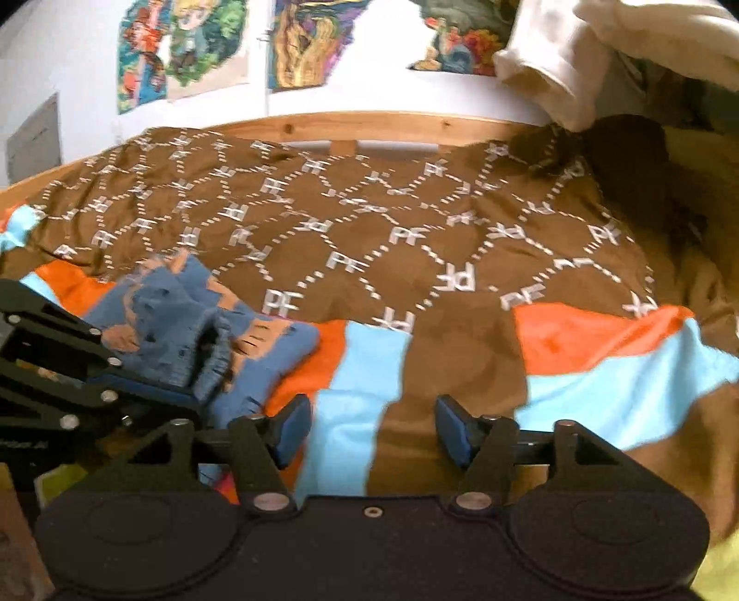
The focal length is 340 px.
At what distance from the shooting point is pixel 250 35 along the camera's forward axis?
20.55 inches

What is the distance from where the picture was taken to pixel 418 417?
181 millimetres

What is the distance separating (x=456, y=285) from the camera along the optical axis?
0.289 m

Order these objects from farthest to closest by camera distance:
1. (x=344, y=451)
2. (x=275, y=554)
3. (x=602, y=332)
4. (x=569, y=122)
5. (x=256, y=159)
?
(x=256, y=159) > (x=569, y=122) > (x=602, y=332) > (x=344, y=451) > (x=275, y=554)

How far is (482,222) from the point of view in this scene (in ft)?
1.075

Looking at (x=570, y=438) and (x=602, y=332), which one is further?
(x=602, y=332)

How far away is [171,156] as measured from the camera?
48.9 centimetres

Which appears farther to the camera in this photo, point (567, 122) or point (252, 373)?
point (567, 122)

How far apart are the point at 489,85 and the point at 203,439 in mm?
664

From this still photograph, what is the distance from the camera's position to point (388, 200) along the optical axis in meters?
0.434

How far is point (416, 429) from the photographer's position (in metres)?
0.175

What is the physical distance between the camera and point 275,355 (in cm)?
22.1

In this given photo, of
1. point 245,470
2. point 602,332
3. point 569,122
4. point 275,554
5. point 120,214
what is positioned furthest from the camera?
point 120,214

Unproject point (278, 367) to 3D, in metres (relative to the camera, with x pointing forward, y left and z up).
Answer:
(0.214, 0.061, -0.030)

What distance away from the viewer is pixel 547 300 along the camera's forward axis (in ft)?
0.734

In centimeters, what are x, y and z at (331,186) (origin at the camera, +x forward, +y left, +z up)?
(51.1, 6.7, 20.9)

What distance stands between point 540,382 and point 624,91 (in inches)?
21.00

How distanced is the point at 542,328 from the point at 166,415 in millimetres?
220

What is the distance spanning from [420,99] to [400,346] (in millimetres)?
523

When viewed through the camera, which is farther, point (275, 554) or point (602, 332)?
point (602, 332)

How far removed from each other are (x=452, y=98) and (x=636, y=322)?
53.4 cm

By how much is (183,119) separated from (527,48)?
79.3 centimetres

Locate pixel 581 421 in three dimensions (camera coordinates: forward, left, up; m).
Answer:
(0.147, -0.105, -0.051)
